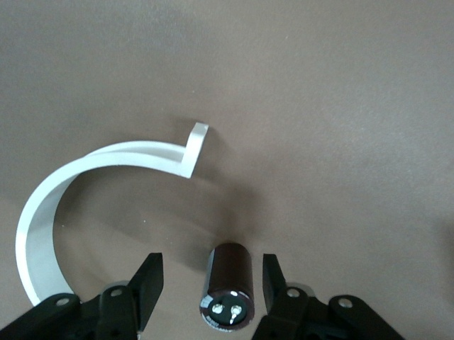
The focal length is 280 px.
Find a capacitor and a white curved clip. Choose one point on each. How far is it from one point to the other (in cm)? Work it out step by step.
Capacitor: pixel (228, 287), depth ~ 13.9 cm
White curved clip: pixel (57, 185), depth ~ 14.8 cm
Gap across the image ~ 10.6 cm
Depth gap = 14.8 - 13.9 = 0.9 cm
Straight-line distance = sqrt(gap across the image**2 + depth gap**2) = sqrt(10.6**2 + 0.9**2) = 10.6 cm
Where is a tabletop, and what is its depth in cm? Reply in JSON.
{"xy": [340, 106], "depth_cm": 15.1}
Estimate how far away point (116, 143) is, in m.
0.165
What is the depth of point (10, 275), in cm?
19.9
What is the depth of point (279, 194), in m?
0.168
